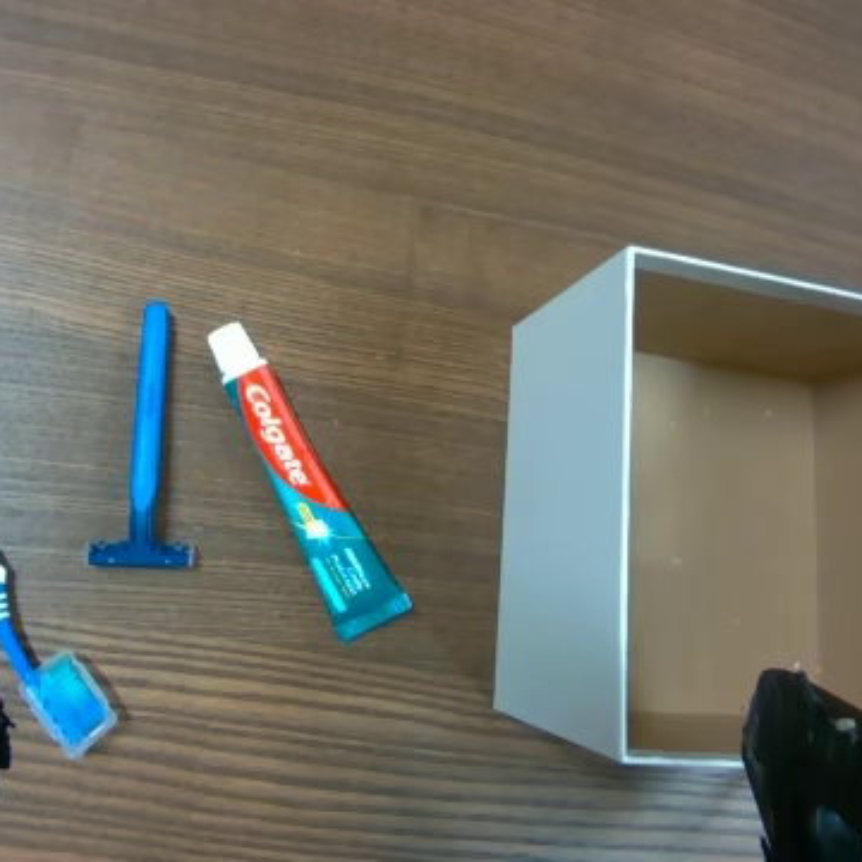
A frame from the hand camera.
Question: Determine whether the toothpaste tube at pixel column 367, row 599 is within 60 cm of the end-effector fingertips.
Answer: yes

Question: Measure how far the blue razor at pixel column 140, row 551 is from the gripper's fingertips. Answer in centimeters. Leave out the unit.
Answer: 24.0

Question: The blue toothbrush at pixel column 65, row 695 — depth, in centimeters? Leave out the unit.
Answer: 29.8

Question: Is the blue toothbrush at pixel column 65, row 695 left or right of the robot hand?
Answer: left

